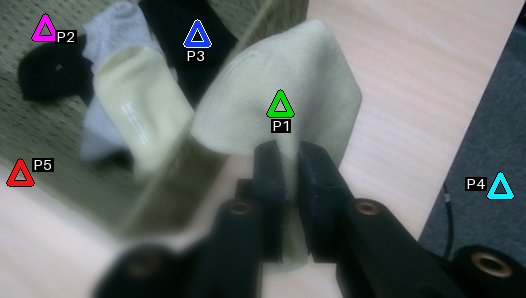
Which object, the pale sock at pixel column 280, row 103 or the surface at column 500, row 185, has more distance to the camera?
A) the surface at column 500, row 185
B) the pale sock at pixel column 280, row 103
A
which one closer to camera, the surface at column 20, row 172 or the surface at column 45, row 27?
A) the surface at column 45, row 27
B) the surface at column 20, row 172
B
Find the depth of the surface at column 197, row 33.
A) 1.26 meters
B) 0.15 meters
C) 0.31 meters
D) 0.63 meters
C
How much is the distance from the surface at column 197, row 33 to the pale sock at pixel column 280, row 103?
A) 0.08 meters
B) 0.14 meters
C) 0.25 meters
C
